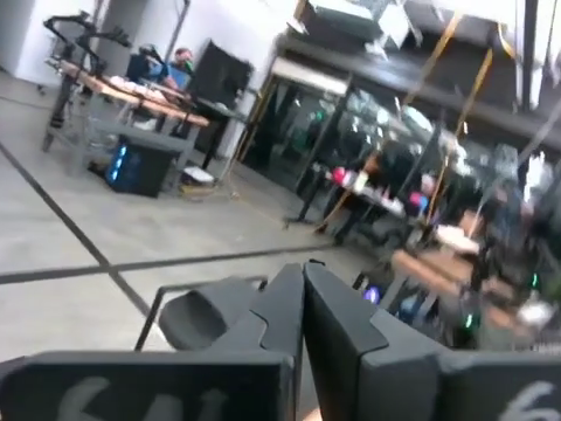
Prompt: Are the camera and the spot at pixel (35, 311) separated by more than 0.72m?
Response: yes

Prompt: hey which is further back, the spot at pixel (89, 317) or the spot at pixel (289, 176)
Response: the spot at pixel (289, 176)

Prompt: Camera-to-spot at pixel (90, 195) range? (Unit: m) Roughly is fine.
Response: 3.0m

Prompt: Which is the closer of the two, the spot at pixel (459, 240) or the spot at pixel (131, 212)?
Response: the spot at pixel (459, 240)

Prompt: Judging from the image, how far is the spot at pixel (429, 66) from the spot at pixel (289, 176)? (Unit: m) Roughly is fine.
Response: 2.1m

